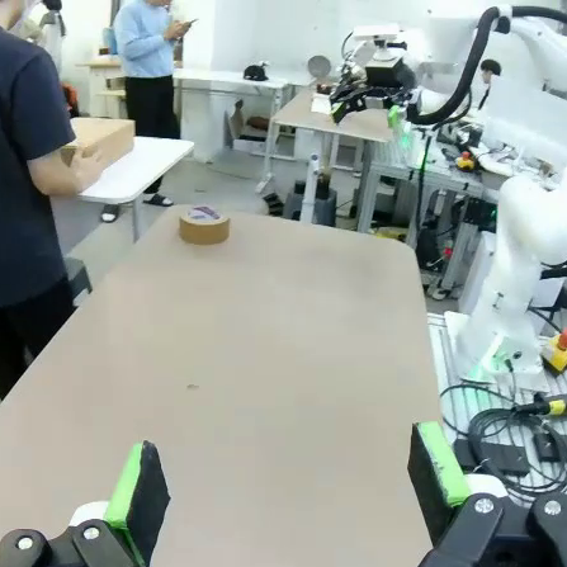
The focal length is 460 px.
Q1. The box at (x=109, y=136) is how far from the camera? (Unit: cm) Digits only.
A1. 130.1

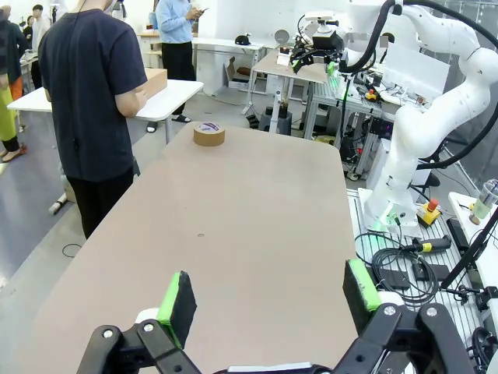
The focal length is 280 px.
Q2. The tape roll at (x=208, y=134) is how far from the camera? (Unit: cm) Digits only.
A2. 91.5

